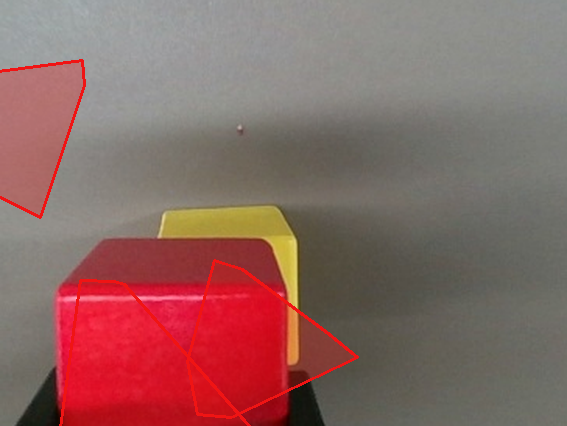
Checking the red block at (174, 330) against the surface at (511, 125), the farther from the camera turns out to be the surface at (511, 125).
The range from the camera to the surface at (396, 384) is 29.3 cm.
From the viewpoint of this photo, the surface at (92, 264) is 14.4 cm away.
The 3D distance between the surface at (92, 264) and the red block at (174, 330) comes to 3.0 cm.
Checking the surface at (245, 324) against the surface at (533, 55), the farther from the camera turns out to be the surface at (533, 55).
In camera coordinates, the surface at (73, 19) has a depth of 22.9 cm.
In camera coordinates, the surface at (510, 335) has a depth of 29.5 cm.
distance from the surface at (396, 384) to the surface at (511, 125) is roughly 12.8 cm
